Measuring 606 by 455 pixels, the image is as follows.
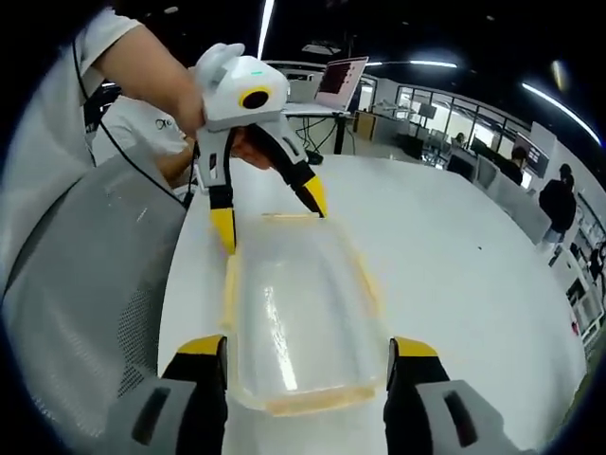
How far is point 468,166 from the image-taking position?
2714mm

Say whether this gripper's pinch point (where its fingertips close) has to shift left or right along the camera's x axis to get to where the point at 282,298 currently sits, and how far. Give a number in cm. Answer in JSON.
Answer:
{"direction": "left", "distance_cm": 3.4}

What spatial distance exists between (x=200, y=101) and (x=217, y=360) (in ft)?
0.729

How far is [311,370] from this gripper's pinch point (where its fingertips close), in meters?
0.064

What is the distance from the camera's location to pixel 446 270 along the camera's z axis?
271 mm

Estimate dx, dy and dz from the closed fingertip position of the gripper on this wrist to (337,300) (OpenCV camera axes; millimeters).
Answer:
(25, 9, 80)

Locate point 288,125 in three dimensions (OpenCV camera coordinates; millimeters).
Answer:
(-17, -128, 194)

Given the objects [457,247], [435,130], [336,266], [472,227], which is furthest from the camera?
[435,130]

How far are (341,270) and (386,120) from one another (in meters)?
4.947

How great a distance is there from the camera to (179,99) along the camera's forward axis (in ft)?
0.485

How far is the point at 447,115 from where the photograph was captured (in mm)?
3399

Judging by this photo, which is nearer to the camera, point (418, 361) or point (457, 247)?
point (418, 361)

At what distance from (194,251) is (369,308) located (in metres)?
0.246

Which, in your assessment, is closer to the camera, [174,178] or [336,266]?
[336,266]

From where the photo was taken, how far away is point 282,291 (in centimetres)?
21.1

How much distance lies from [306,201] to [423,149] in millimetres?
5289

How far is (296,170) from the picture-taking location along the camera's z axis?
20.1 centimetres

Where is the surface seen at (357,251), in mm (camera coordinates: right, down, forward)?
(79, 15, 286)

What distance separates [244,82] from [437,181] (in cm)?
75.4

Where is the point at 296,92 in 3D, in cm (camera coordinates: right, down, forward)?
(-19.9, -416.8, 442.9)

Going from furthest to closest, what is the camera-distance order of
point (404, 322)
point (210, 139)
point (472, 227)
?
point (472, 227) → point (404, 322) → point (210, 139)

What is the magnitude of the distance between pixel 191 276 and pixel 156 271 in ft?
0.220

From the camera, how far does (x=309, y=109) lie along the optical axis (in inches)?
23.59

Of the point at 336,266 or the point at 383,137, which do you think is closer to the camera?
the point at 336,266

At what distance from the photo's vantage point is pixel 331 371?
0.498ft

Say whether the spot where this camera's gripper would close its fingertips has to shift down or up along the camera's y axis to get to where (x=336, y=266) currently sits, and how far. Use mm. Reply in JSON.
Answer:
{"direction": "up", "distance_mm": 23}

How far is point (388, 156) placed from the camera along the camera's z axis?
136.54 inches
